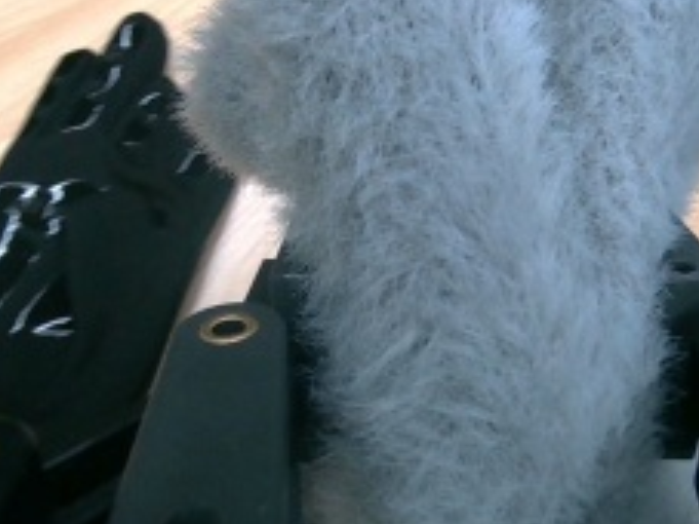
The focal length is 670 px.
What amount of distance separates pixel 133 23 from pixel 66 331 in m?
0.154

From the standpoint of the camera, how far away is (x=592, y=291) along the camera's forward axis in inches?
2.88

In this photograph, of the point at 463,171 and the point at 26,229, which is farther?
the point at 26,229

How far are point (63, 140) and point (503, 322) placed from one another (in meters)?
0.281

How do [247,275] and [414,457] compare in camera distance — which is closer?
[414,457]

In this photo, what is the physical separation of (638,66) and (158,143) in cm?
27.2

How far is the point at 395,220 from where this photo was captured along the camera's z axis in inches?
2.87

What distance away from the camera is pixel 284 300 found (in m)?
0.086

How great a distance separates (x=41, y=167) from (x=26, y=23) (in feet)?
0.313

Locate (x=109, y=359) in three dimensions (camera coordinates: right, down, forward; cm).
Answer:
(-9.4, 3.8, 27.9)

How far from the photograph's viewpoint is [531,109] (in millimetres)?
70

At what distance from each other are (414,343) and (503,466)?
17 mm

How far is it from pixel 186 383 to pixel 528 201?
0.132ft

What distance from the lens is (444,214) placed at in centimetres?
7.1

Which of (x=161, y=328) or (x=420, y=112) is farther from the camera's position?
(x=161, y=328)

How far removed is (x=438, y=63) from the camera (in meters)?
0.069

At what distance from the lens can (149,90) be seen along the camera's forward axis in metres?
0.324

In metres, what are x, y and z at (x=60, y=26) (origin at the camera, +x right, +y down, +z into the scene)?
(-0.145, -0.120, 0.349)

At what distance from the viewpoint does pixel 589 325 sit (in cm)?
7.3

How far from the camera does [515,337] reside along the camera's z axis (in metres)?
0.072

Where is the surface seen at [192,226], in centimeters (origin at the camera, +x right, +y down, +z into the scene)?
(-6.7, -1.6, 29.9)
